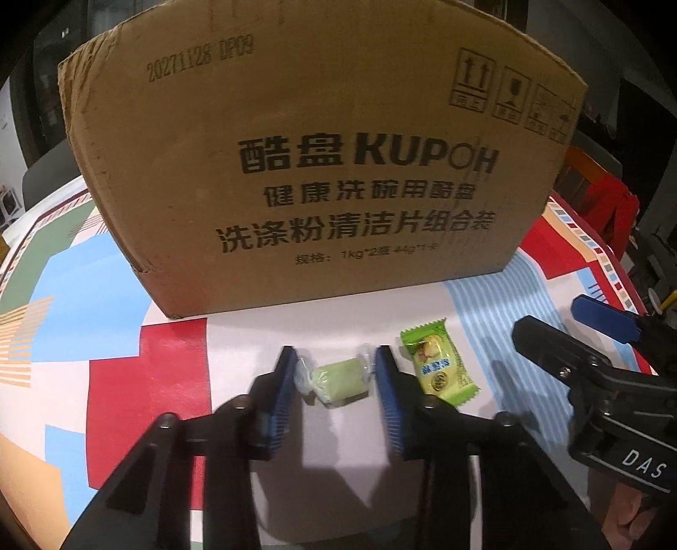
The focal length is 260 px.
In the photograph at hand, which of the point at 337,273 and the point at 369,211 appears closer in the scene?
the point at 369,211

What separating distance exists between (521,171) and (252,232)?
126 millimetres

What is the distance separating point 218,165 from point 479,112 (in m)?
0.094

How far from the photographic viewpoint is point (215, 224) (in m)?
0.089

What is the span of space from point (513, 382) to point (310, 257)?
5.15 inches

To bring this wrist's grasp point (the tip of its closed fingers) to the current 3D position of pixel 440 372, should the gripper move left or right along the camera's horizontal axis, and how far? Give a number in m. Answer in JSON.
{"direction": "right", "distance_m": 0.049}

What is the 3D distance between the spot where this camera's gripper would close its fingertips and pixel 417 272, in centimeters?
6.4

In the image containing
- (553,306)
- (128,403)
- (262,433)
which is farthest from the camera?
(553,306)

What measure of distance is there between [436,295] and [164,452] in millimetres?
153

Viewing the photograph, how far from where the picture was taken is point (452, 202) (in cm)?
10.3

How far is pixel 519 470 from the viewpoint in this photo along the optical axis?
0.045m

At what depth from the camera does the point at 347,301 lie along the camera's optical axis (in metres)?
0.144

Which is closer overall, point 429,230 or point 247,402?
point 247,402

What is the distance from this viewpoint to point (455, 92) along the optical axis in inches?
2.45

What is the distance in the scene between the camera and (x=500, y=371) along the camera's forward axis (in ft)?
0.396

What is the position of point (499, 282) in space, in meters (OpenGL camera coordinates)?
(0.115, 0.003, -0.158)

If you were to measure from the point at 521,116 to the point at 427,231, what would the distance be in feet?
0.235

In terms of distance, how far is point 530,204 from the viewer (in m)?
0.110

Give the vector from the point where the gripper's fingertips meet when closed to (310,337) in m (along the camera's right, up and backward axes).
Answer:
(-0.012, 0.009, 0.000)

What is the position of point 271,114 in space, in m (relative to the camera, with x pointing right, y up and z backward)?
(-0.019, 0.051, -0.062)

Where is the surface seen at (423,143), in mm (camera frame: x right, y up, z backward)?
(31, 51, -78)

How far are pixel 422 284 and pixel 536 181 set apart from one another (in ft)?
0.304

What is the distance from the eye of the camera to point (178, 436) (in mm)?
61

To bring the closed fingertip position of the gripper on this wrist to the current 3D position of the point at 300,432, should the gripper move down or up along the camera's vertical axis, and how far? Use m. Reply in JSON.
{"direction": "down", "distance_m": 0.029}

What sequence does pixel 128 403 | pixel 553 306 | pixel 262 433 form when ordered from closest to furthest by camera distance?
pixel 262 433
pixel 128 403
pixel 553 306

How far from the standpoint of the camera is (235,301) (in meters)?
0.129
